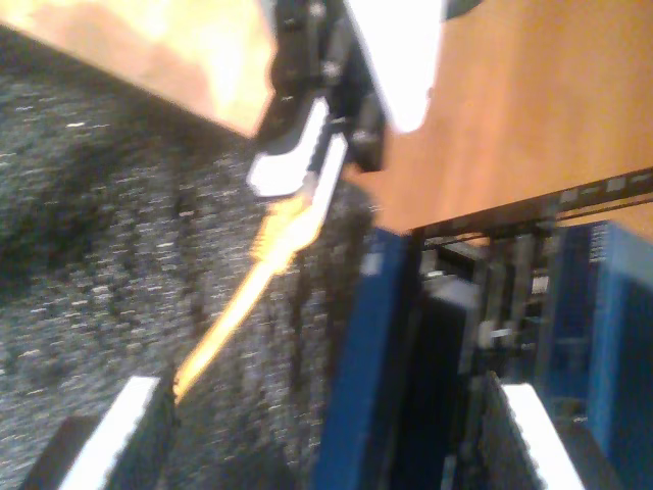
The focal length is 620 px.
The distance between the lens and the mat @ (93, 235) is 19 in.
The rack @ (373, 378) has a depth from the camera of 25 in.
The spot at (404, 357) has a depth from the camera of 26 in.
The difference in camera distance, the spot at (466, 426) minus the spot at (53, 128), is 4 in.
